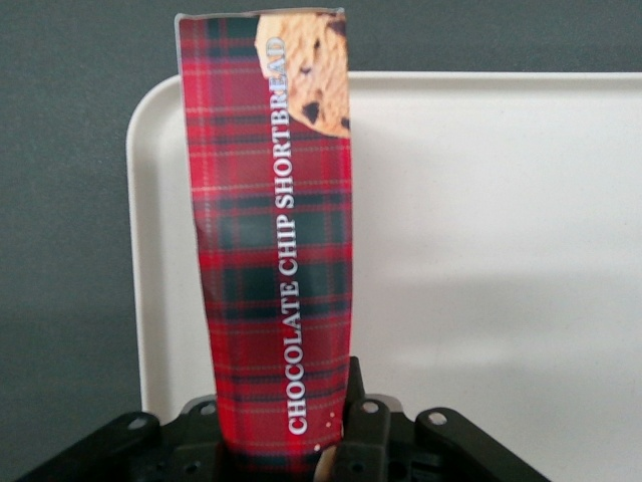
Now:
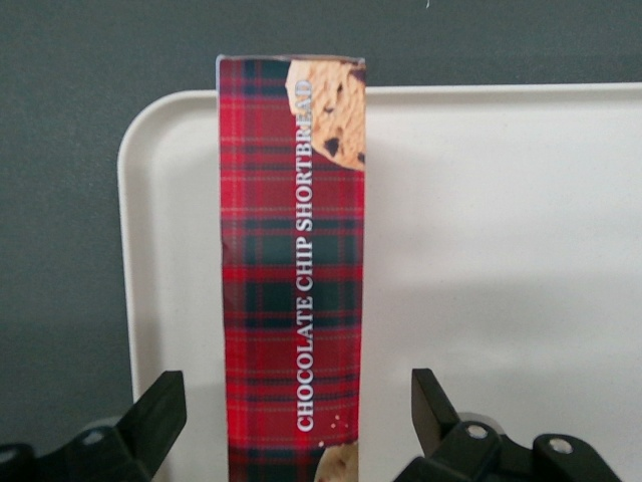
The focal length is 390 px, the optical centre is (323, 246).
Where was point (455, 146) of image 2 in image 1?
[453, 131]
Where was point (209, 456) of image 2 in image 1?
hidden
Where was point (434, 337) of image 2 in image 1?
[428, 315]
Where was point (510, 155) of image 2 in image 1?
[505, 141]
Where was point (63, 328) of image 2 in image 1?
[73, 300]
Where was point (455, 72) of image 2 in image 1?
[455, 59]
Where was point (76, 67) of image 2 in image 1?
[86, 47]
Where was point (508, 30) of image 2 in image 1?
[507, 19]
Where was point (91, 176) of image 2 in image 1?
[100, 153]
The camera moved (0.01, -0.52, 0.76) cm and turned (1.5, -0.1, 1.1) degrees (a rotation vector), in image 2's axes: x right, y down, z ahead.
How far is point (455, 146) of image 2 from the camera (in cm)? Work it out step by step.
Same point in image 1: (453, 131)
Lens distortion: small
With the camera's turn undone = (453, 131) rotated by (-1.5, 0.1, -1.1) degrees = (451, 139)
Shift in y = 139 − 146 = -7 px, too small to triangulate
Depth by eye ≈ 18.8 cm
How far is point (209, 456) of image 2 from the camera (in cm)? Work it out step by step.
Same point in image 1: hidden, so can't triangulate
Depth by eye ≈ 18.6 cm
